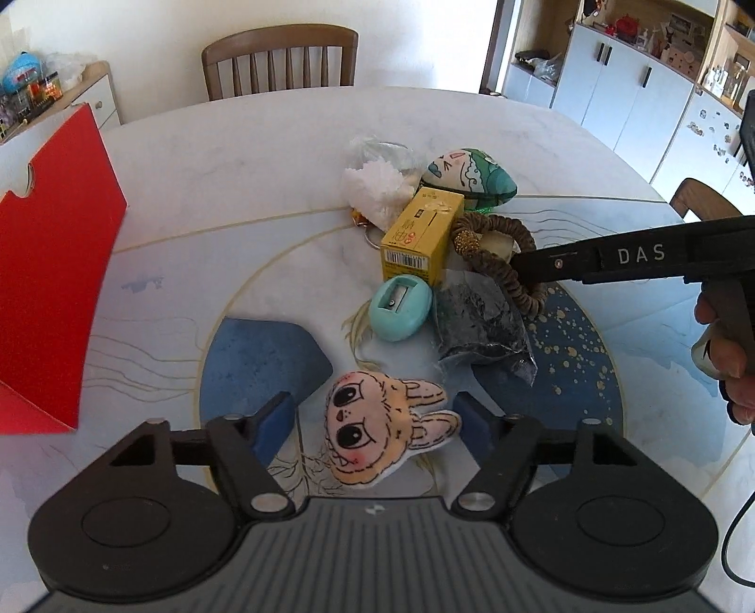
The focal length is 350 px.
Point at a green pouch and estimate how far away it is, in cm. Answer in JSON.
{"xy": [472, 175], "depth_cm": 23.4}
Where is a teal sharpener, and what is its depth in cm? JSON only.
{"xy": [401, 307], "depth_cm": 18.2}
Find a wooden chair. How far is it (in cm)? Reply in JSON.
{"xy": [281, 37], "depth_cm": 75.1}
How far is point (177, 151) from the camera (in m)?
0.309
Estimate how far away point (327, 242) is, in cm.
23.5
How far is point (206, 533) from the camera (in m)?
0.048
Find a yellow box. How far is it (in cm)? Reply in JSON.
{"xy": [420, 236], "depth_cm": 19.7}
